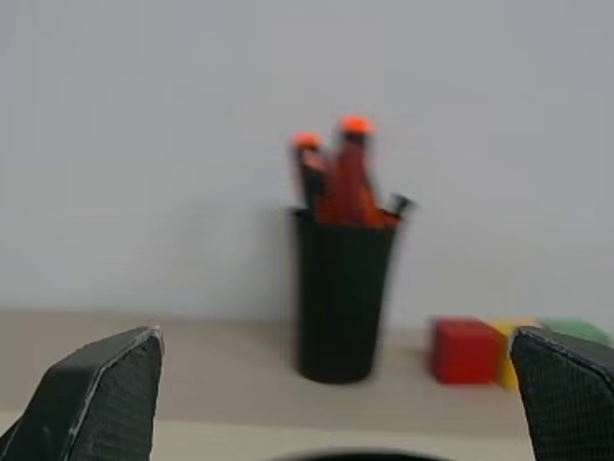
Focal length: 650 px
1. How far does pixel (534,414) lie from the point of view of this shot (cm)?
9.6 cm.
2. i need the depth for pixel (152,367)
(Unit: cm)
9.6 cm.
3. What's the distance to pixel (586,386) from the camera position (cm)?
7.8 cm.
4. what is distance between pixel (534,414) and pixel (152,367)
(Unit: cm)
5.7 cm.
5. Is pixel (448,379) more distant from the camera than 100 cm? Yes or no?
No.
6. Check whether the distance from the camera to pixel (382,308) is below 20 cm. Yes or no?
No.
